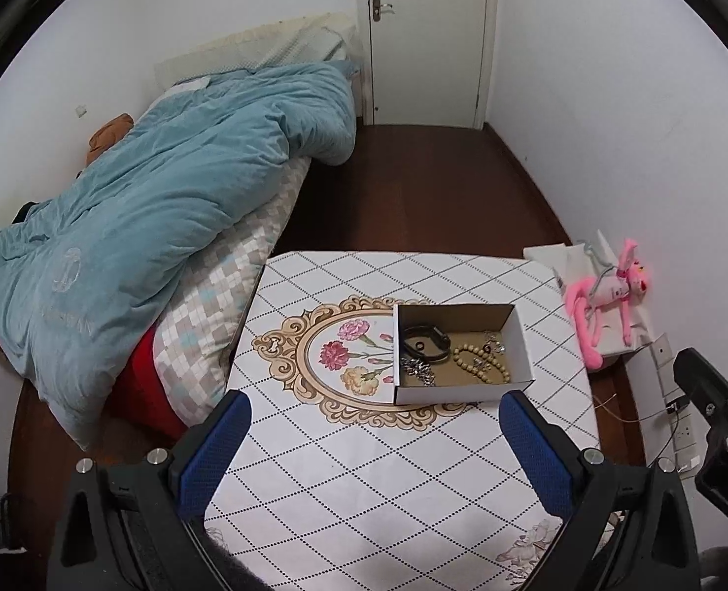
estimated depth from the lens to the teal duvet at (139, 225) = 39 cm
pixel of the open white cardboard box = (462, 390)
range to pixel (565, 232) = 114 cm
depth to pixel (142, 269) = 38 cm
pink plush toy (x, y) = (611, 299)
